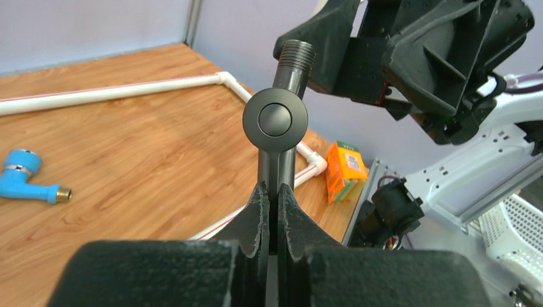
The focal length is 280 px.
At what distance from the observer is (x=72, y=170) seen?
1.451 feet

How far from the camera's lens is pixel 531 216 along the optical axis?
79.6 centimetres

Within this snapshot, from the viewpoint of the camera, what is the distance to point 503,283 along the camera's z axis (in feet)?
2.180

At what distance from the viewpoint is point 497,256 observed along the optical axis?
689 mm

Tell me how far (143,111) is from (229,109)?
21.7 centimetres

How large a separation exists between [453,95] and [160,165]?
1.580 feet

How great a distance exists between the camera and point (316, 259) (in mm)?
36

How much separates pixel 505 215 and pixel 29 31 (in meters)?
1.143

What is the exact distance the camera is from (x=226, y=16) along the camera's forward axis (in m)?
0.850

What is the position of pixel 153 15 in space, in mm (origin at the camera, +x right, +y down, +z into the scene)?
(-343, -394, 768)

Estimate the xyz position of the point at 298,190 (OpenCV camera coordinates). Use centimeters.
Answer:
(4.9, 7.8, 61.9)

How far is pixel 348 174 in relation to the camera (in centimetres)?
60.6

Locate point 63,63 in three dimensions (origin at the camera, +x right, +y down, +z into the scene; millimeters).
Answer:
(-482, -210, 619)

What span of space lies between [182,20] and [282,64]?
872 millimetres

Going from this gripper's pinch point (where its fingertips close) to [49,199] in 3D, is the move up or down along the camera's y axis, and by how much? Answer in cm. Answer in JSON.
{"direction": "down", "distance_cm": 4.3}

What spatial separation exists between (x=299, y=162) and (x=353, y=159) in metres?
0.131

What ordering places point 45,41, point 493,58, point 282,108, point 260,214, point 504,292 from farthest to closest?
point 504,292, point 45,41, point 493,58, point 282,108, point 260,214

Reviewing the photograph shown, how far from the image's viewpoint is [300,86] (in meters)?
0.146

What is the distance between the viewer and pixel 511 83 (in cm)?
33.8

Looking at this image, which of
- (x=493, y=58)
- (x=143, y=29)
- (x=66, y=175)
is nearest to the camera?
(x=493, y=58)

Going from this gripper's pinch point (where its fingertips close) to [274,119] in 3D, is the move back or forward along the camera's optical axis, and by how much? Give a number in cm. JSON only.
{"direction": "back", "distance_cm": 2.3}

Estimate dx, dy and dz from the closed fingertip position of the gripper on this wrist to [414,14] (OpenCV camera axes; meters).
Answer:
(0.102, -0.121, 0.050)

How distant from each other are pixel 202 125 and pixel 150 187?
0.215m

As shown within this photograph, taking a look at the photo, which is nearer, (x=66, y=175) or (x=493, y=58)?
(x=493, y=58)

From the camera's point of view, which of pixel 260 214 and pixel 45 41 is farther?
pixel 45 41

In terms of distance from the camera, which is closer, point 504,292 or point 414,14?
point 414,14

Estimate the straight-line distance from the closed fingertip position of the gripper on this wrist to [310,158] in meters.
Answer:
0.549
